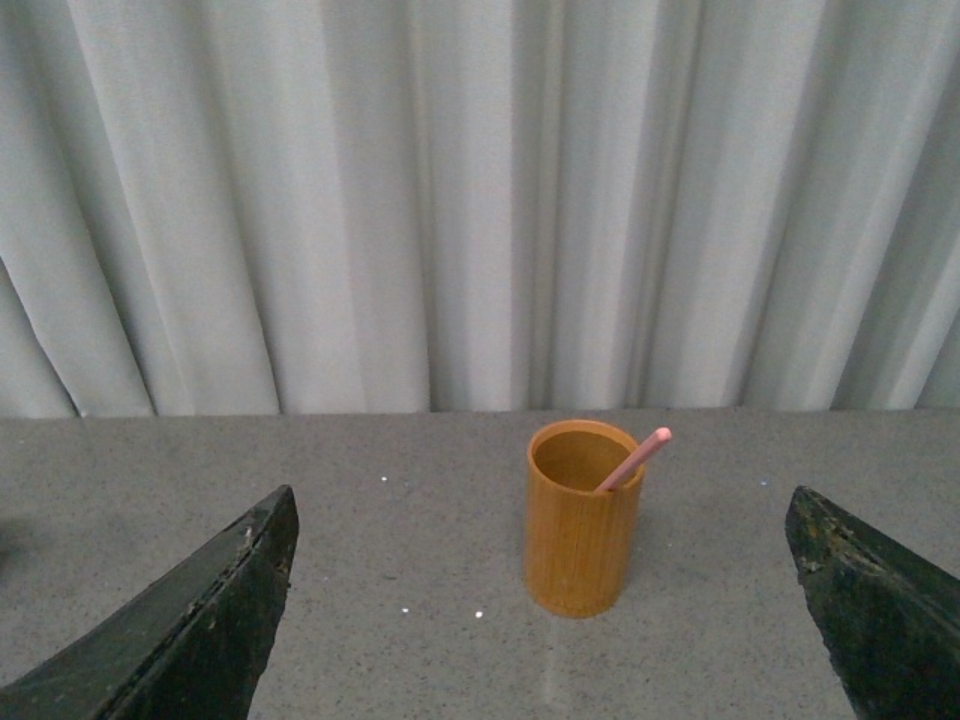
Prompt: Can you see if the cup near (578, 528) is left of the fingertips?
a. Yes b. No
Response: b

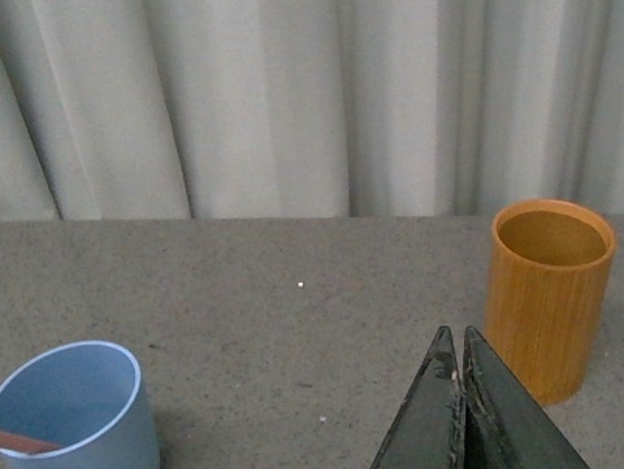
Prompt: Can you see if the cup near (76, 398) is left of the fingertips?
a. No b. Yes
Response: b

